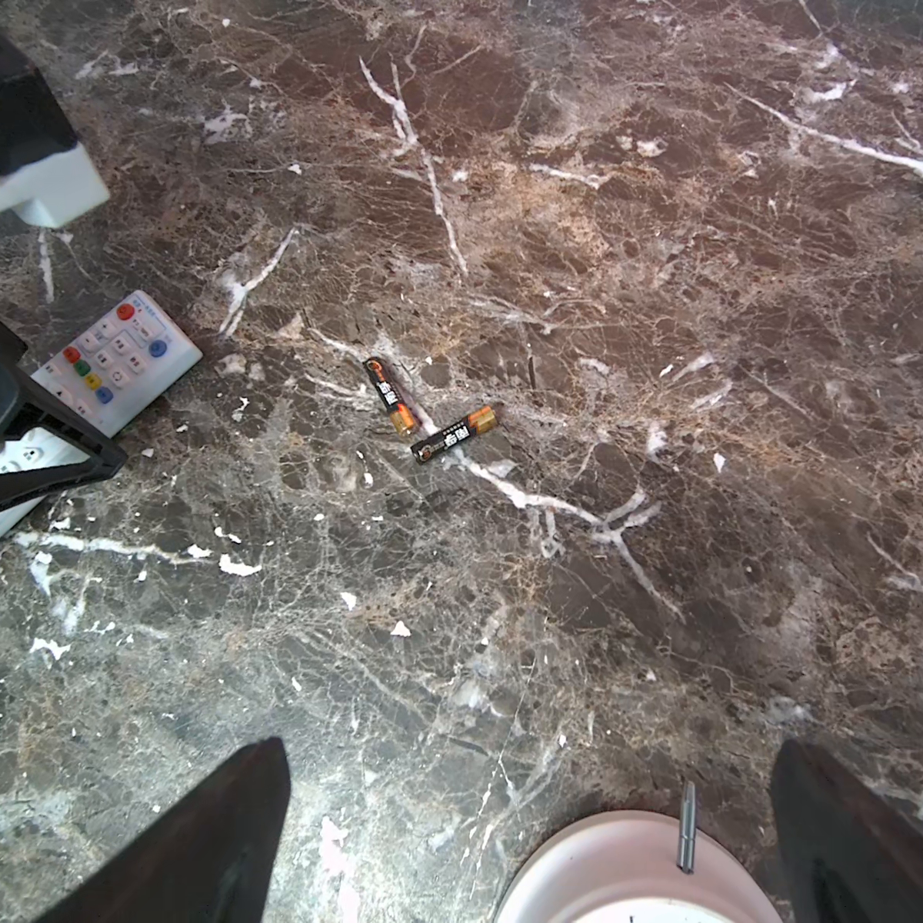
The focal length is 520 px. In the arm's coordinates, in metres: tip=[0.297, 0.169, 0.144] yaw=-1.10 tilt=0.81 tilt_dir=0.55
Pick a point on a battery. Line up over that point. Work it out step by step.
Battery: at (472, 424)
Where the gripper would land: (547, 715)
Error right in the picture: about -0.034 m
Error up in the picture: about 0.121 m
Picture right, in the arm's axes = (cos(yaw), sin(yaw)) = (cos(-1.10), sin(-1.10)) = (0.454, -0.891)
Picture up, in the arm's axes = (-sin(yaw), cos(yaw)) = (0.891, 0.454)
Move = error right * picture right + error up * picture up = -0.034 * (0.454, -0.891) + 0.121 * (0.891, 0.454) = (0.092, 0.085) m
New position = tip + move = (0.297, 0.169) + (0.092, 0.085) = (0.389, 0.254) m
Distance to move = sqrt(0.092^2 + 0.085^2) = 0.125 m
Already lined up (within 0.02 m)? 0.125 >= 0.02, so no
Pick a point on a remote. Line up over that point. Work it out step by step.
Remote: at (134, 354)
Where the gripper would land: (547, 715)
Error right in the picture: about -0.204 m
Error up in the picture: about 0.159 m
Picture right, in the arm's axes = (cos(yaw), sin(yaw)) = (cos(-1.10), sin(-1.10)) = (0.454, -0.891)
Picture up, in the arm's axes = (-sin(yaw), cos(yaw)) = (0.891, 0.454)
Move = error right * picture right + error up * picture up = -0.204 * (0.454, -0.891) + 0.159 * (0.891, 0.454) = (0.049, 0.254) m
New position = tip + move = (0.297, 0.169) + (0.049, 0.254) = (0.346, 0.423) m
Distance to move = sqrt(0.049^2 + 0.254^2) = 0.259 m
Already lined up (within 0.02 m)? 0.259 >= 0.02, so no
